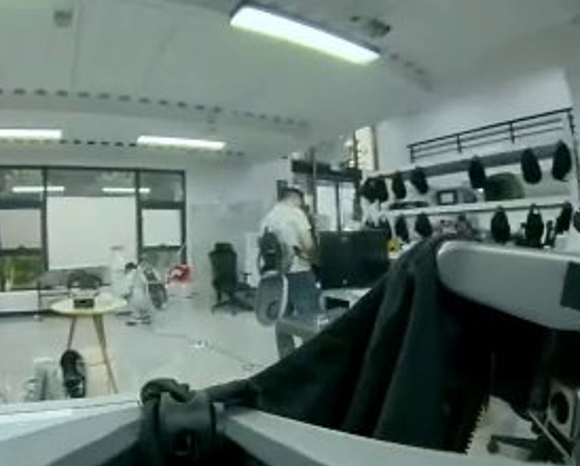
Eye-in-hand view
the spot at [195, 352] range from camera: 129.1 in
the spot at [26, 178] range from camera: 151.0 in
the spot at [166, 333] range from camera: 150.8 in
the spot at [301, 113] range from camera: 178.1 in
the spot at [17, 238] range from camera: 150.8 in
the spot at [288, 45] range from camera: 108.0 in
